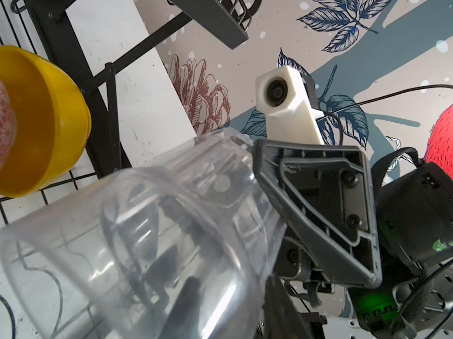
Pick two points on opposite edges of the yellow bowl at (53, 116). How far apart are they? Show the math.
Physical size ≈ 9.1 cm
Opposite edges: (35, 55), (44, 185)
Size in pixels = √((44 - 35)² + (185 - 55)²) = 130 px
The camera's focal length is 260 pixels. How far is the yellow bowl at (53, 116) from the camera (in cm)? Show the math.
Distance from the camera = focal length × physical size / size in pixels = 260 × 9.1 / 130 = 18.2 cm
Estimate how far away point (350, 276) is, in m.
0.12
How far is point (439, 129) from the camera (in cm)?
53.7
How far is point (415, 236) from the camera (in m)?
0.19
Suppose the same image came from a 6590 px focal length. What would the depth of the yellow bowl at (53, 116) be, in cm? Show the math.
Distance from the camera = focal length × physical size / size in pixels = 6590 × 9.1 / 130 = 461.3 cm
